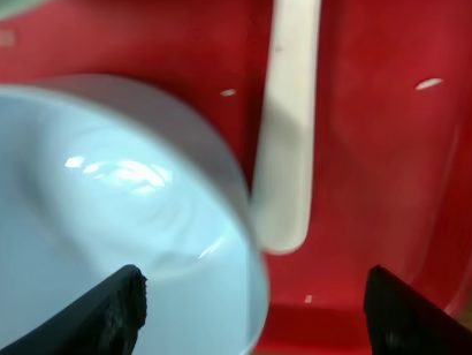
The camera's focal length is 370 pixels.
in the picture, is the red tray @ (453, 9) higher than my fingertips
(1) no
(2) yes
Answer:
(2) yes
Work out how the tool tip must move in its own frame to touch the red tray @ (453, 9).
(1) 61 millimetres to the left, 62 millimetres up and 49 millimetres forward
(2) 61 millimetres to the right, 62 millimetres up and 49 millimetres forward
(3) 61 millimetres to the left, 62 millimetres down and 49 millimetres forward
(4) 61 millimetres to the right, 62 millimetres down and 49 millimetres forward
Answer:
(2) 61 millimetres to the right, 62 millimetres up and 49 millimetres forward
